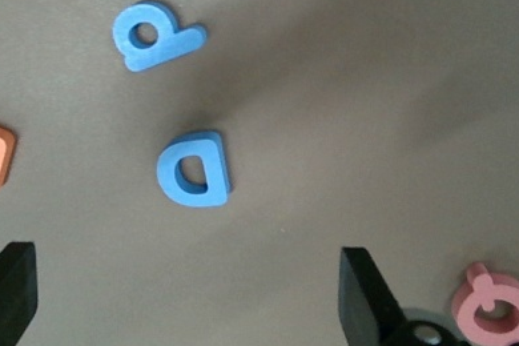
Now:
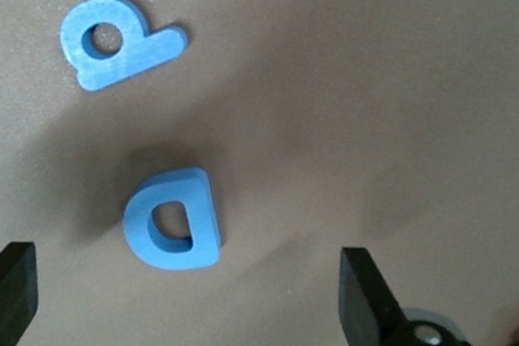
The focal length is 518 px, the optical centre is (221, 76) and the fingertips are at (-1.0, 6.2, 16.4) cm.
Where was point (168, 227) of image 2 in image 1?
[190, 175]
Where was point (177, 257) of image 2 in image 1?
[196, 197]
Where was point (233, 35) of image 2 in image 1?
[243, 32]
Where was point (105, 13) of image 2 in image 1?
[146, 15]
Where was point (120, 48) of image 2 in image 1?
[156, 41]
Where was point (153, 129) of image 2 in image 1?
[180, 100]
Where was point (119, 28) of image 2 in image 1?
[155, 26]
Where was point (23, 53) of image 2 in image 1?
[86, 42]
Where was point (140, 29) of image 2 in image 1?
[171, 28]
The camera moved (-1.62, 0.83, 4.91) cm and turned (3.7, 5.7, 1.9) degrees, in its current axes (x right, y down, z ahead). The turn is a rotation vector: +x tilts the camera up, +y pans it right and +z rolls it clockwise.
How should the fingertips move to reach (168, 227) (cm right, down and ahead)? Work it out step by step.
Match in image 1: (190, 175)
Lens distortion: small
Corrected for the turn = (190, 175) rotated by (-3.7, -5.7, -1.9) degrees = (141, 213)
Shift in x = 141 − 168 = -27 px
Pixels from centre = 141 − 221 = -80 px
Depth = (focal length × move right − pixels from centre × move ahead) ÷ shift = (518 × (-1.62) − (-80) × 4.91) ÷ (-27) = (-839.16 − (-392.8)) ÷ (-27) = -446.36 ÷ (-27) = 16.5 cm
Right of the camera = (x − centre x) × depth ÷ focal length = (168 − 221) × 16.5 ÷ 518 = -1.7 cm
Down from the camera = (y − centre y) × depth ÷ focal length = (227 − 76) × 16.5 ÷ 518 = 4.8 cm
Offset = (right, down, depth) − fingertips = (-1.7, 4.8, 16.5) − (-1.0, 6.2, 16.4) = (-0.7, -1.4, 0.1) cm
Between the fingers? maybe
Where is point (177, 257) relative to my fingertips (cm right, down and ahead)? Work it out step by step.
Match in image 1: (196, 197)
Lens distortion: small
Corrected for the turn = (196, 197) rotated by (-3.7, -5.7, -1.9) degrees = (148, 236)
Shift in x = 148 − 177 = -29 px
Pixels from centre = 148 − 221 = -73 px
Depth = (focal length × move right − pixels from centre × move ahead) ÷ shift = (518 × (-1.62) − (-73) × 4.91) ÷ (-29) = (-839.16 − (-358.43)) ÷ (-29) = -480.73 ÷ (-29) = 16.6 cm
Right of the camera = (x − centre x) × depth ÷ focal length = (177 − 221) × 16.6 ÷ 518 = -1.4 cm
Down from the camera = (y − centre y) × depth ÷ focal length = (257 − 76) × 16.6 ÷ 518 = 5.8 cm
Offset = (right, down, depth) − fingertips = (-1.4, 5.8, 16.6) − (-1.0, 6.2, 16.4) = (-0.4, -0.4, 0.2) cm
Between the fingers? yes
